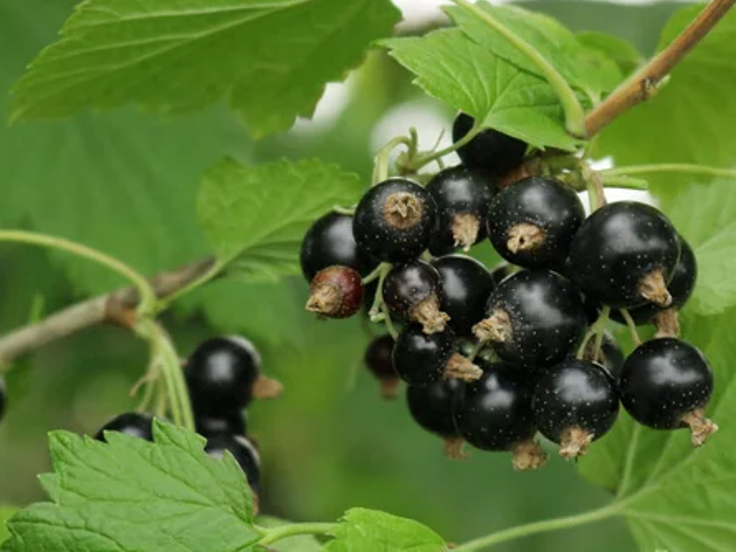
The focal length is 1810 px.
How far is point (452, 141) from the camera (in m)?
0.21
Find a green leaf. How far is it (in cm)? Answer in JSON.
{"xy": [483, 86], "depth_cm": 20.4}
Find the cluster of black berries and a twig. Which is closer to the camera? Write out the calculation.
Cluster of black berries: at (513, 308), depth ≈ 18.9 cm
Twig: at (93, 313), depth ≈ 23.8 cm
Comparison: 18.9 < 23.8
Closer: cluster of black berries
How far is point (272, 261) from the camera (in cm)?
23.7
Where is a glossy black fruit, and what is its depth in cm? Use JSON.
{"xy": [626, 255], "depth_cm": 18.6}
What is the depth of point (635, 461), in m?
0.22
